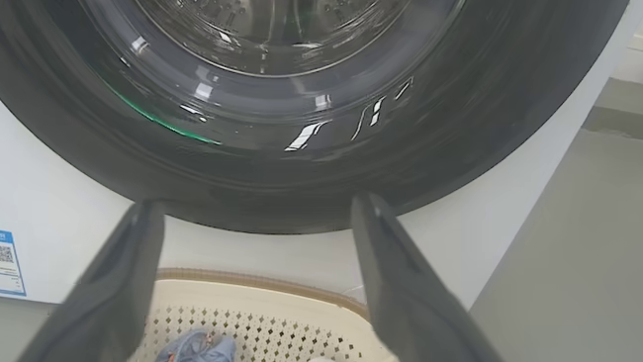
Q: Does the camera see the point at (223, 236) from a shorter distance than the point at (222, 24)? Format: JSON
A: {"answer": false}
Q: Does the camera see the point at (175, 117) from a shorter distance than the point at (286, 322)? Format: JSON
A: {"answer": true}
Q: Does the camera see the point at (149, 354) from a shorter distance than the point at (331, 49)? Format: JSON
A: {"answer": false}
